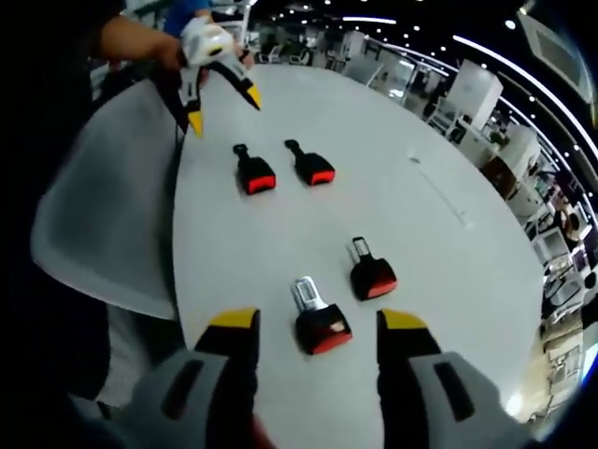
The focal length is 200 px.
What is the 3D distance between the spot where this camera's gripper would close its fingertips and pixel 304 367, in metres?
0.102

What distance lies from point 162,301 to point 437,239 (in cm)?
45.9

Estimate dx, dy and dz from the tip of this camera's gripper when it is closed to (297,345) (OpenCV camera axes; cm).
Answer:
(-1.4, 6.8, 6.2)

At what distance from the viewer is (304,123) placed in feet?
1.611

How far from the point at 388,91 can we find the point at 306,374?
4973mm

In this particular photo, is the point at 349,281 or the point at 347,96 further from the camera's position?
the point at 347,96

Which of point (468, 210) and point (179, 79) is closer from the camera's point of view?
point (179, 79)

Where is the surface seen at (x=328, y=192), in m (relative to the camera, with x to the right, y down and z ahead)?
(0.038, -0.059, 0.336)

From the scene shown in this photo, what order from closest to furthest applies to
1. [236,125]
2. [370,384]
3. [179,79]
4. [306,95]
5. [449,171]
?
1. [370,384]
2. [179,79]
3. [236,125]
4. [449,171]
5. [306,95]

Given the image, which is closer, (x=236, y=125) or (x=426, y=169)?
(x=236, y=125)

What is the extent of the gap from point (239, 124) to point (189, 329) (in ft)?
1.517

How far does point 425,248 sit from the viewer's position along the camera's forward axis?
306 mm

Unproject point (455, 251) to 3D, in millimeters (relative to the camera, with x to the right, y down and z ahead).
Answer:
(307, 50, 321)

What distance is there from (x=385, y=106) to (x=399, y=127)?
0.315 meters

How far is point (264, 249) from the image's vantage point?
9.84 inches

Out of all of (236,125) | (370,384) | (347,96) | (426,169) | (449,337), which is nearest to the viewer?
(370,384)

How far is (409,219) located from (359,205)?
0.355 feet

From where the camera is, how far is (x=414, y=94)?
10.594 ft

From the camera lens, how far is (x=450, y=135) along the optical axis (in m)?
2.112

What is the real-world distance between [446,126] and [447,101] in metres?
0.414

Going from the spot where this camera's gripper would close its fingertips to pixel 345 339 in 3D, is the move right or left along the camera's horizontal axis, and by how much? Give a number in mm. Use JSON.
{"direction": "right", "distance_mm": 36}

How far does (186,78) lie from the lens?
7.50 inches

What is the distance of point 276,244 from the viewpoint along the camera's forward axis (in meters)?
0.257

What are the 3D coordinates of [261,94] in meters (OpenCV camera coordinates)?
(-0.172, -0.498, 0.614)

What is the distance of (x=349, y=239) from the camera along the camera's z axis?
0.285m

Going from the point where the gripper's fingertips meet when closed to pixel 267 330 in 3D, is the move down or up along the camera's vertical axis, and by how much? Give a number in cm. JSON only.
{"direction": "down", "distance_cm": 5.2}

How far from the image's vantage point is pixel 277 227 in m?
0.273
